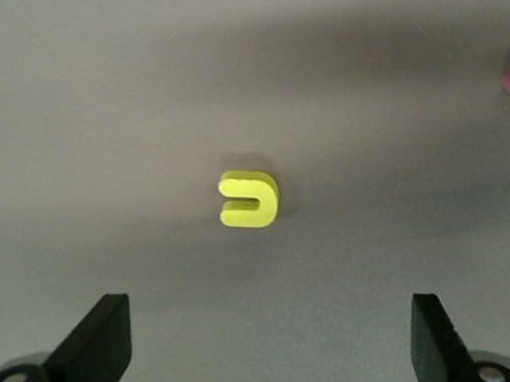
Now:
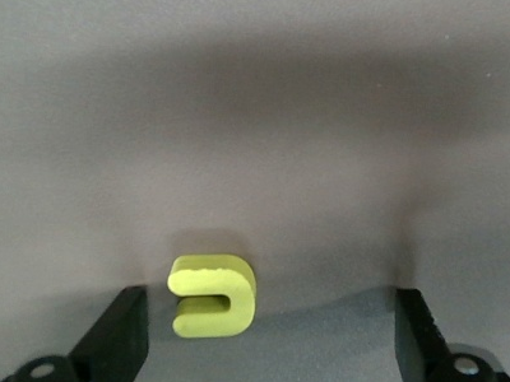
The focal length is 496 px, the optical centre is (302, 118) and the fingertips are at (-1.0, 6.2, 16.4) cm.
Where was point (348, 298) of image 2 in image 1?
[344, 207]
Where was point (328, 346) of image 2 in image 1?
[327, 243]
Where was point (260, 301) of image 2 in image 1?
[281, 206]
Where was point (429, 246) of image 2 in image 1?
[404, 176]
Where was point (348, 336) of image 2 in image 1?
[342, 237]
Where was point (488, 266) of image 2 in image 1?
[446, 193]
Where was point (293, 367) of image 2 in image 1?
[303, 254]
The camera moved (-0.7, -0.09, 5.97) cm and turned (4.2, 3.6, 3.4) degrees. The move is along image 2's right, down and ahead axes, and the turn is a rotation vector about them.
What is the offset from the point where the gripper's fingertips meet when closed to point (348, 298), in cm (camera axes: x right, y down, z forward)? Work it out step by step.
Match in image 1: (344, 207)
Lens distortion: small
With the camera's turn undone = (344, 207) rotated by (-4.2, -3.6, -3.4) degrees = (320, 243)
Disparity in y = 243 - 298 = -55 px
Pixels from centre = 243 - 118 = 125 px
Depth = (focal length · move down - pixels from centre · move ahead) / disparity = (496 · (-0.09) - 125 · 5.97) / (-55) = (-44.64 - 746.25) / (-55) = -790.89 / (-55) = 14.4 cm
Right of the camera = (x - centre x) · depth / focal length = (348 - 302) · 14.4 / 496 = 1.3 cm
Down from the camera = (y - centre y) · depth / focal length = (298 - 118) · 14.4 / 496 = 5.2 cm
From the fingertips = (right, down, depth) - fingertips = (1.3, 5.2, 14.4) - (-1.0, 6.2, 16.4) = (2.3, -1.0, -2.0) cm
Between the fingers? maybe
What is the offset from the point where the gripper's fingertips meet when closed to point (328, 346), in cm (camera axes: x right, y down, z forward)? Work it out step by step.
Match in image 1: (327, 243)
Lens distortion: small
With the camera's turn undone = (327, 243) rotated by (-4.2, -3.6, -3.4) degrees = (305, 281)
Disparity in y = 281 - 346 = -65 px
Pixels from centre = 281 - 118 = 163 px
Depth = (focal length · move down - pixels from centre · move ahead) / disparity = (496 · (-0.09) - 163 · 5.97) / (-65) = (-44.64 - 973.11) / (-65) = -1017.75 / (-65) = 15.7 cm
Right of the camera = (x - centre x) · depth / focal length = (328 - 302) · 15.7 / 496 = 0.8 cm
Down from the camera = (y - centre y) · depth / focal length = (346 - 118) · 15.7 / 496 = 7.2 cm
From the fingertips = (right, down, depth) - fingertips = (0.8, 7.2, 15.7) - (-1.0, 6.2, 16.4) = (1.8, 1.0, -0.7) cm
Between the fingers? maybe
